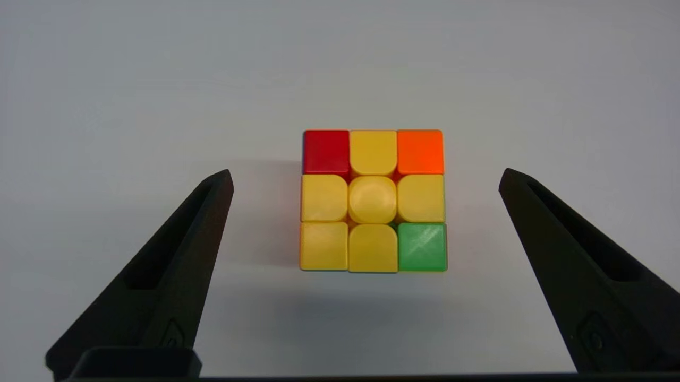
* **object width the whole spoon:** No whole spoon visible.
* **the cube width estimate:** 1.9 centimeters.
